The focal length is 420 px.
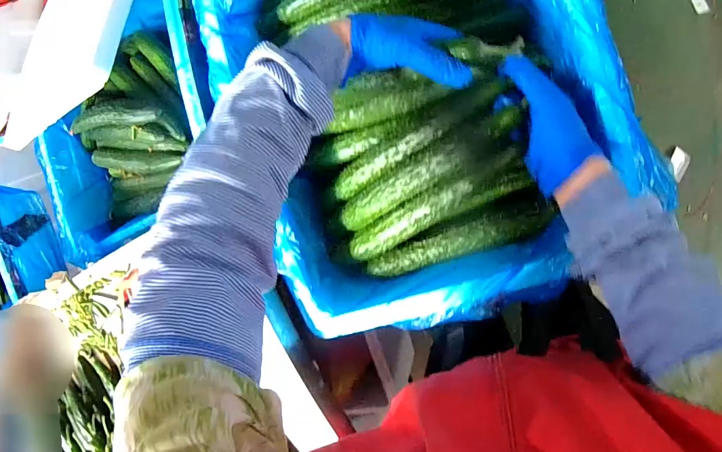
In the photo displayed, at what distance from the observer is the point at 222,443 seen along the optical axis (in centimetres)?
17.0

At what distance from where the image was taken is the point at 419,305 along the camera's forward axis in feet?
1.398

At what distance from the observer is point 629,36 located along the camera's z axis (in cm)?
95.3

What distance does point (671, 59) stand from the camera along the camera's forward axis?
92.9cm

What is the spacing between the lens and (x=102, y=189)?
0.724 m

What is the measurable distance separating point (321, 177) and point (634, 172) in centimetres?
35.0

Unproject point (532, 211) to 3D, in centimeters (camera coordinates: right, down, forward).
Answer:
(17.9, -1.7, 41.1)

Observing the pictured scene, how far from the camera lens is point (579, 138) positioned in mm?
300

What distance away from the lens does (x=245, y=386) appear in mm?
214

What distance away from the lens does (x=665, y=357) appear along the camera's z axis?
0.719 ft

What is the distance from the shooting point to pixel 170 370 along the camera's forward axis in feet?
0.631

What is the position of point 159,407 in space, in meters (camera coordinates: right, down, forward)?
(-0.107, 0.085, 0.177)

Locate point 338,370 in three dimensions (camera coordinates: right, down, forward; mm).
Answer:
(-60, 314, 888)
